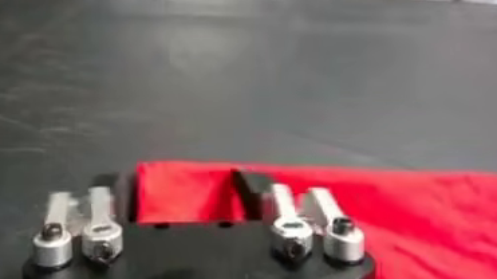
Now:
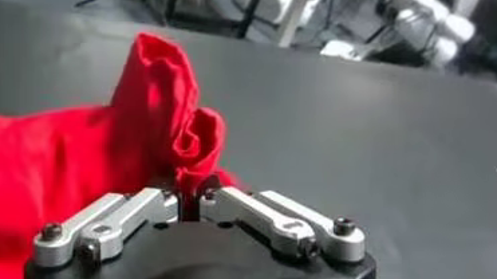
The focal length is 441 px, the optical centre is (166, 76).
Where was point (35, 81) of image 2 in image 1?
[268, 140]
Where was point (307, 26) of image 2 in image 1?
out of view
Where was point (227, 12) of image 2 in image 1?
out of view
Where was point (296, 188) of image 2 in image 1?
out of view
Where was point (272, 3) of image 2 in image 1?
out of view
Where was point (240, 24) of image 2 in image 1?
out of view
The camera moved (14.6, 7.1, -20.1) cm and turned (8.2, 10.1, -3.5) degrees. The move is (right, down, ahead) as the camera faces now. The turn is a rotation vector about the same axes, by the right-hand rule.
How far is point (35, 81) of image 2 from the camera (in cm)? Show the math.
In image 1: (268, 140)
Lens distortion: small
Without the rotation = (268, 140) rotated by (-8.2, -10.1, 3.5) degrees = (184, 208)
Shift in x = 184 - 35 = 149 px
Pixels from centre = 184 - 166 = 18 px
Depth = (focal length * move right - pixels from centre * move ahead) / shift = (441 * 14.6 - 18 * (-20.1)) / 149 = (6438.6 - (-361.8)) / 149 = 6800.4 / 149 = 45.6 cm
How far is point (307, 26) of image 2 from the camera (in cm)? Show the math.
In image 1: out of view, so can't triangulate
Depth by eye: about 325.7 cm
